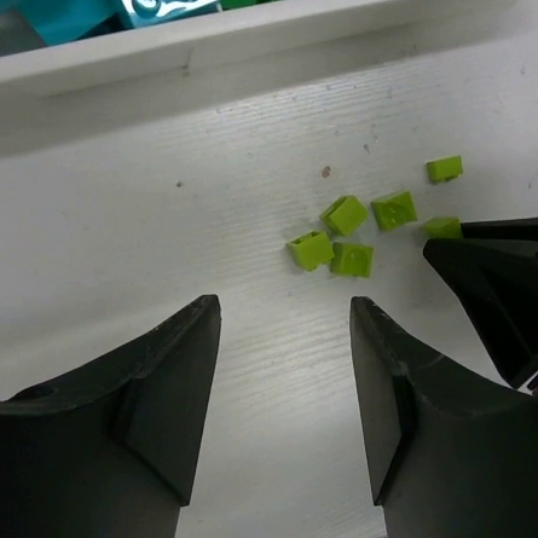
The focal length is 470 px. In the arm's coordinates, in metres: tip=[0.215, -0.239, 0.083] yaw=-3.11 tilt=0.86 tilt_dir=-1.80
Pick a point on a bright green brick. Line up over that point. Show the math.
Bright green brick: pixel (311, 250)
Where the gripper would land: (248, 278)
Offset right in the picture: about 0.027 m
Offset up in the picture: about 0.013 m
Picture right, in the arm's axes = (cos(yaw), sin(yaw)) = (cos(-3.11), sin(-3.11)) = (-1.000, -0.032)
Picture up, in the arm's axes = (-sin(yaw), cos(yaw)) = (0.032, -1.000)
Move = offset right * picture right + offset up * picture up = 0.027 * (-1.000, -0.032) + 0.013 * (0.032, -1.000) = (-0.027, -0.014) m
Goal = tip + move = (0.215, -0.239) + (-0.027, -0.014) = (0.188, -0.253) m
Length of the move = sqrt((-0.027)^2 + (-0.014)^2) = 0.030 m
Lined up to begin with (within 0.02 m)? 0.030 >= 0.02, so no
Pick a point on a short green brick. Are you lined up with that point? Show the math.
Short green brick: pixel (443, 169)
Where the gripper would land: (248, 278)
Offset right in the picture: about 0.102 m
Offset up in the picture: about 0.053 m
Picture right, in the arm's axes = (cos(yaw), sin(yaw)) = (cos(-3.11), sin(-3.11)) = (-1.000, -0.032)
Picture up, in the arm's axes = (-sin(yaw), cos(yaw)) = (0.032, -1.000)
Move = offset right * picture right + offset up * picture up = 0.102 * (-1.000, -0.032) + 0.053 * (0.032, -1.000) = (-0.100, -0.056) m
Goal = tip + move = (0.215, -0.239) + (-0.100, -0.056) = (0.115, -0.295) m
Length of the move = sqrt((-0.100)^2 + (-0.056)^2) = 0.115 m
Lined up (within 0.02 m)? 0.115 >= 0.02, so no
